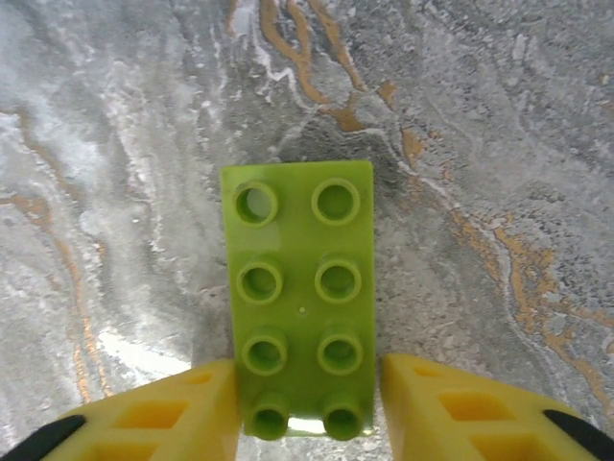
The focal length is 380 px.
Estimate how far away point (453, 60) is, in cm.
8.0
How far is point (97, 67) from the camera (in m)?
0.08
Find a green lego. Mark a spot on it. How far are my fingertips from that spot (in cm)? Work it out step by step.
Where the fingertips would meet: pixel (312, 372), depth ~ 9.3 cm
Green lego: pixel (297, 218), depth ~ 7.8 cm
Ahead = object depth - fingertip depth = 7.8 - 9.3 = -1.5 cm
Right of the fingertips ~ -0.3 cm
Down from the fingertips ~ -3.8 cm
Distance = sqrt(ahead**2 + right**2 + down**2) = sqrt((-1.5)**2 + (-0.3)**2 + (-3.8)**2) = 4.1 cm
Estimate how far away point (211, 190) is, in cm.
8.8
